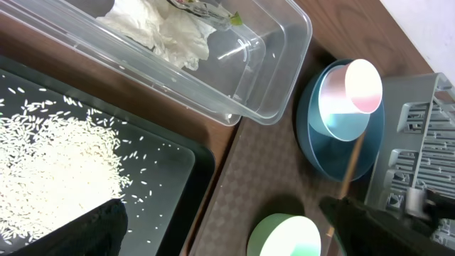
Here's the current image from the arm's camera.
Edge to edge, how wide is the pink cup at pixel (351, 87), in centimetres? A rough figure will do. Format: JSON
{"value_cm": 9}
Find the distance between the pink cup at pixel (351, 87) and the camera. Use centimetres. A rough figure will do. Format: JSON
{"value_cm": 33}
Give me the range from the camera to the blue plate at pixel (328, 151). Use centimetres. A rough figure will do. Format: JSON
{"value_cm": 41}
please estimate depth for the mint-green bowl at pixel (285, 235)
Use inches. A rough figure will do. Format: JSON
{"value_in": 15}
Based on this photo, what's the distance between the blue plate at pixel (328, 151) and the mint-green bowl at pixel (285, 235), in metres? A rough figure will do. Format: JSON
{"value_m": 0.16}
